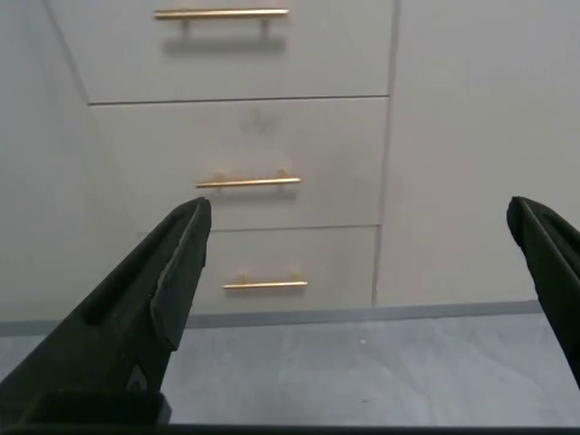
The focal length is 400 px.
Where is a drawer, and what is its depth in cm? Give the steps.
Position in the image: (312, 53)
Edge pixels: (70, 51), (389, 51)
Span in the image = 389 − 70 = 319 px
Actual span ≈ 40.0 cm
Depth = focal length × actual span / span in the image = 400 × 40.0 / 319 = 50.2 cm
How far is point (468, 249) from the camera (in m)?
0.745
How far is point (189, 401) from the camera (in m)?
0.732
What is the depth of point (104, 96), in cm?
52.0
